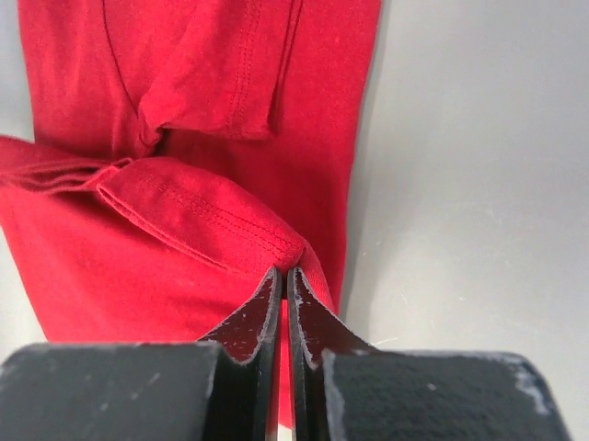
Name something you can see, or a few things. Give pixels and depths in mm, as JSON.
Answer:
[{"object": "red t-shirt", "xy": [184, 82], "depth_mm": 202}]

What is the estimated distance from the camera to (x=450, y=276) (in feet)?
0.694

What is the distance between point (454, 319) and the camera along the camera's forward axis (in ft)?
0.711

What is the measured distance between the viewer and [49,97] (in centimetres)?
24.9

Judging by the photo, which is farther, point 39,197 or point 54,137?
point 54,137

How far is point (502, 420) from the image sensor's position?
30 millimetres

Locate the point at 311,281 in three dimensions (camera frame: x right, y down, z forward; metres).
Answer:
(0.008, 0.027, 0.166)

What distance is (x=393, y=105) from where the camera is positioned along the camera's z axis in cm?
19.9

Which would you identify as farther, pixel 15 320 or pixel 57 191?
pixel 15 320

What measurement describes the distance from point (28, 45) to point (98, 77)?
6.5cm

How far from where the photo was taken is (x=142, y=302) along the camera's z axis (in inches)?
9.05

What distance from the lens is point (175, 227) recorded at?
0.174 m

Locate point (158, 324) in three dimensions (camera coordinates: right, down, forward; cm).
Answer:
(-8.8, 6.6, 23.3)

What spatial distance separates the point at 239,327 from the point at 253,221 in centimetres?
7.8

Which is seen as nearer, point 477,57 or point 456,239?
point 477,57

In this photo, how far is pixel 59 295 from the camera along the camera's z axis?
0.266 meters

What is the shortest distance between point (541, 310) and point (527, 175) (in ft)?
0.256

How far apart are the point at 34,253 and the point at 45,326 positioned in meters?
0.069
